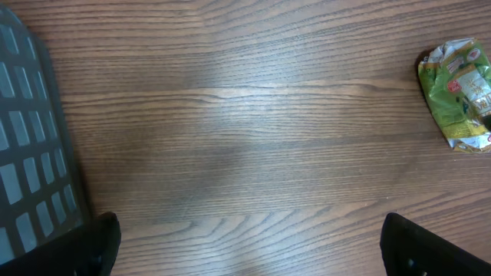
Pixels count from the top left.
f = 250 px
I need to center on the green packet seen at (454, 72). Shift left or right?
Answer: Right
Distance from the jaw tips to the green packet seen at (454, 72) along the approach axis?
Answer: Around 0.221 meters
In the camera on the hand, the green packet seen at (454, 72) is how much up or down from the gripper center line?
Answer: Up: 0.016 meters
